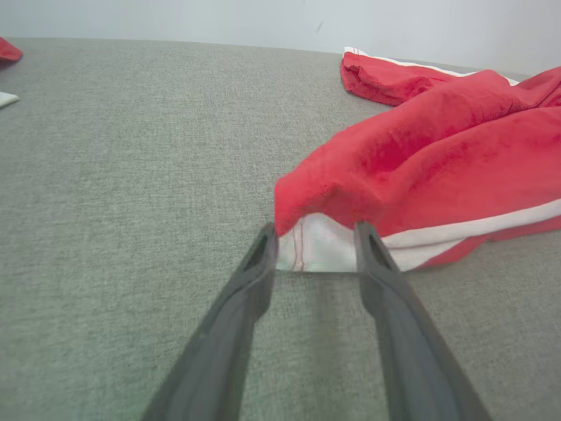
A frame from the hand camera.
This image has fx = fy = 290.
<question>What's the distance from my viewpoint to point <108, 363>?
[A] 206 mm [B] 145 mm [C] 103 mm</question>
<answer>C</answer>
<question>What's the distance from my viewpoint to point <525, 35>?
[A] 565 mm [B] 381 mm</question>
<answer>A</answer>
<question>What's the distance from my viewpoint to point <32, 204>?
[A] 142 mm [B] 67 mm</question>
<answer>A</answer>
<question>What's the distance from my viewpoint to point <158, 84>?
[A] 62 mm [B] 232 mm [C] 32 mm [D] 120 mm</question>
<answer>B</answer>
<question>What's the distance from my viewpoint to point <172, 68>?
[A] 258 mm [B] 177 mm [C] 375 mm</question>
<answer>A</answer>
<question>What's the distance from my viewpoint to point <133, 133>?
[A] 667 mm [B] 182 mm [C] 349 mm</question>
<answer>B</answer>
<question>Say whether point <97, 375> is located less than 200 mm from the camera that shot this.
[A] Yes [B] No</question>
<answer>A</answer>
